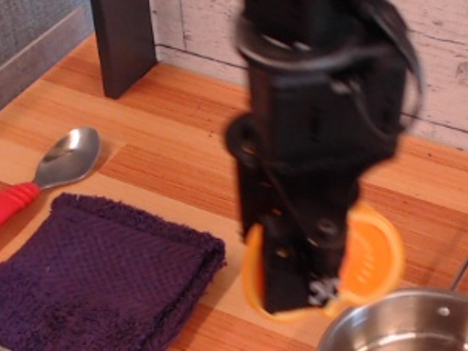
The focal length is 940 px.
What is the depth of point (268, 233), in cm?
32.1
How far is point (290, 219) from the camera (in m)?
0.319
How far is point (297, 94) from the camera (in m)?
0.297
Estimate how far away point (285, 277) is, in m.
0.344
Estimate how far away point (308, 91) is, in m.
0.297
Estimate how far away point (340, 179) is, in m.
0.312
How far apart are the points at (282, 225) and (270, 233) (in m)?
0.005
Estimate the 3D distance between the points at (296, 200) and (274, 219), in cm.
1.7
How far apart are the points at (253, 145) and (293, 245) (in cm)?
3.8
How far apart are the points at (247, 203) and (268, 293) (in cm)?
4.4
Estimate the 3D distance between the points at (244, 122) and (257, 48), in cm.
7.2
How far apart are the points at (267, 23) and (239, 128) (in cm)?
7.1
